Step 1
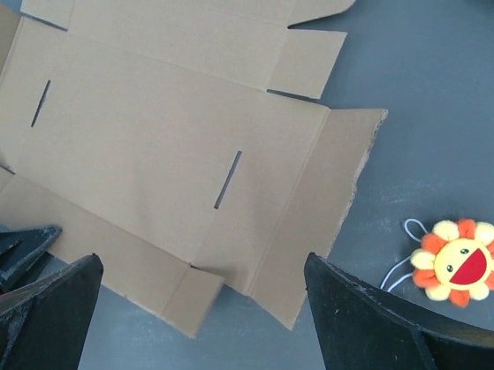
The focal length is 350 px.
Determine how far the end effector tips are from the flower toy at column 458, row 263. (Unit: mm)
About 211 mm
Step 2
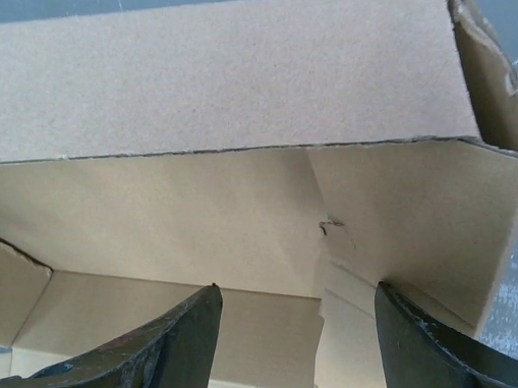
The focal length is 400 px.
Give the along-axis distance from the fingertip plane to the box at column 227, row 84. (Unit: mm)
About 30 mm
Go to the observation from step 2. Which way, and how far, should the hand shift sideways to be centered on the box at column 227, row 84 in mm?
Left 20 mm
